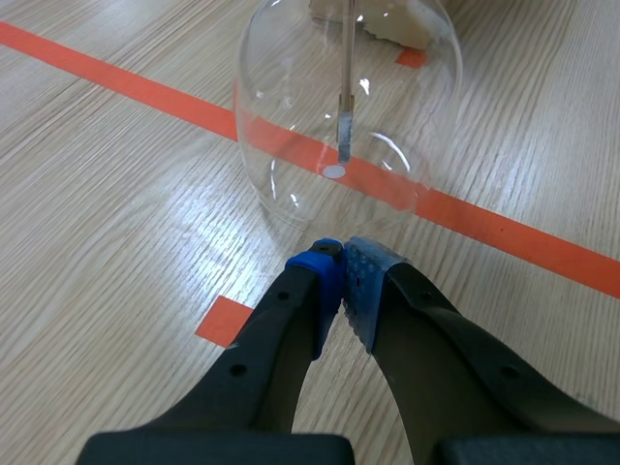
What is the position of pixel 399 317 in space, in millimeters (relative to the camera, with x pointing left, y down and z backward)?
(-25, 22, -110)

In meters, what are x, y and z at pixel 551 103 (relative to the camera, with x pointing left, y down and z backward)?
(-0.145, -0.083, -0.229)

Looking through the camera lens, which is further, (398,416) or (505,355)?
(398,416)

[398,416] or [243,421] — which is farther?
[398,416]

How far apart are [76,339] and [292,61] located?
203 mm

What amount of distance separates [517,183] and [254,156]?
14.0 cm

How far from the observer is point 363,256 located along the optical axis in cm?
12.8

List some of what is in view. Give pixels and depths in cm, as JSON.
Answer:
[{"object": "foil strip", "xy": [344, 136], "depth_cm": 17.3}]

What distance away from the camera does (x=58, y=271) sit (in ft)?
0.574

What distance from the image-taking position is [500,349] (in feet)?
0.275

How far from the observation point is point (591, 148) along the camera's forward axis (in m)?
0.209

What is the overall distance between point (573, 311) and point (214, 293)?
6.15 inches

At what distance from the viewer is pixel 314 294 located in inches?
4.59

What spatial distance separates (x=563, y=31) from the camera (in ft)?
0.873

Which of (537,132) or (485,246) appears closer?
(485,246)

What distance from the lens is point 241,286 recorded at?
0.561 ft

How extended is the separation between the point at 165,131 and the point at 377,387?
0.180 meters

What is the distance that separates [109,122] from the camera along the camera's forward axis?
224mm
